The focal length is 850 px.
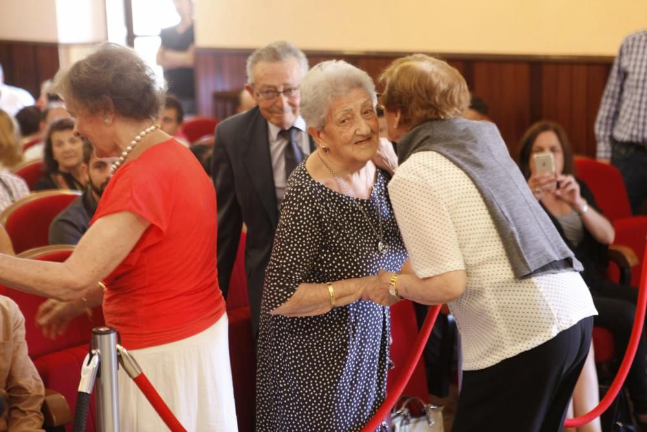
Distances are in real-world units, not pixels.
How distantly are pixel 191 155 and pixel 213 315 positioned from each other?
42cm

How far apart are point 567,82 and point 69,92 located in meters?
5.07

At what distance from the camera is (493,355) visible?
2.27 meters

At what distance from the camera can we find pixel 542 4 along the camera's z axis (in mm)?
6340

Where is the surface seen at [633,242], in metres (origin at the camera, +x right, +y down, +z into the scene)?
(1.62, 0.14, 4.44)

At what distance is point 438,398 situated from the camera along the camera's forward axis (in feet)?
14.2

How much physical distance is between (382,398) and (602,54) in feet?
14.6

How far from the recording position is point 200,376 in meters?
2.18

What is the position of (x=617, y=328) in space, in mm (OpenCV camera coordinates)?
(1294, 492, 3740)

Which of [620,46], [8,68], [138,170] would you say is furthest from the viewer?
[8,68]

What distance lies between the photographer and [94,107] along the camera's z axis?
206cm

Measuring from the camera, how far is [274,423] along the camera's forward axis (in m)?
2.54

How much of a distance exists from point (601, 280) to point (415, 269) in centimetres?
222

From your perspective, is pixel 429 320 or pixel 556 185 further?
pixel 556 185

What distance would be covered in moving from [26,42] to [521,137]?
8.11m

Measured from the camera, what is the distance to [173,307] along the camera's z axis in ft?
6.90

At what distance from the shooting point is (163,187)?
204cm

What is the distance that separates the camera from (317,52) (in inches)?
320

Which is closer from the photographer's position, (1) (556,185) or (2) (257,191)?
(2) (257,191)

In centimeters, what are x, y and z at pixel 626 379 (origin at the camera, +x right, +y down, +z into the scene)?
(130, 70, 365)

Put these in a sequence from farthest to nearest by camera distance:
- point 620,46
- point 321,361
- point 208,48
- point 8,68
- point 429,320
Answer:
point 8,68 → point 208,48 → point 620,46 → point 429,320 → point 321,361

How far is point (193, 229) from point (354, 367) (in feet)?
2.13

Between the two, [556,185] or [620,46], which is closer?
[556,185]
